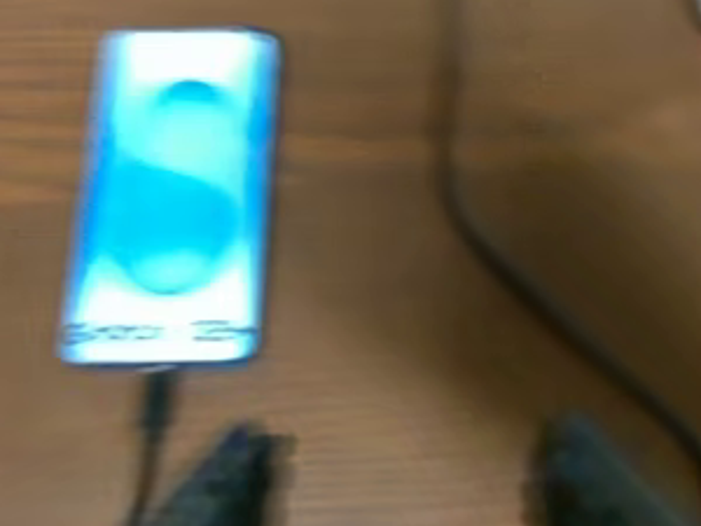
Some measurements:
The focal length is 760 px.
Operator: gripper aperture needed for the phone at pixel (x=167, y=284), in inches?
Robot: ~3.3 in
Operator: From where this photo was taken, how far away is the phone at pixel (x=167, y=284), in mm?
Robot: ~306 mm
